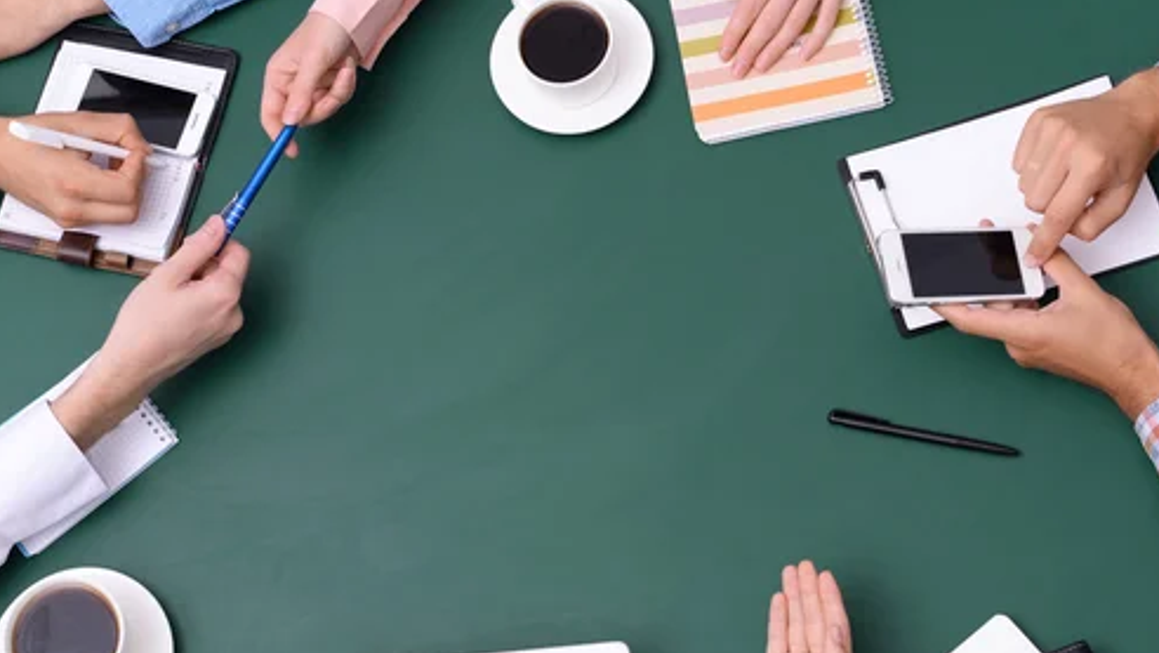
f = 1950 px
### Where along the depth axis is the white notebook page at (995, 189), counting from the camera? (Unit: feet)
Approximately 4.8 ft.

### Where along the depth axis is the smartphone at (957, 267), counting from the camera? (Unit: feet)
Approximately 4.7 ft.

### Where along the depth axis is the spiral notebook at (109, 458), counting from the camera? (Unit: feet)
Approximately 4.9 ft.

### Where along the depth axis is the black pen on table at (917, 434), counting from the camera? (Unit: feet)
Approximately 4.7 ft.

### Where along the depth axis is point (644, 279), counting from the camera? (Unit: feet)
Approximately 4.9 ft.

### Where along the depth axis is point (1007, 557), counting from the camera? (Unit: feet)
Approximately 4.6 ft.

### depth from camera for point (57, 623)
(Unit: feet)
About 4.6 ft from the camera.

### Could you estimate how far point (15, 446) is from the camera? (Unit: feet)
Point (15, 446) sits about 4.7 ft away.

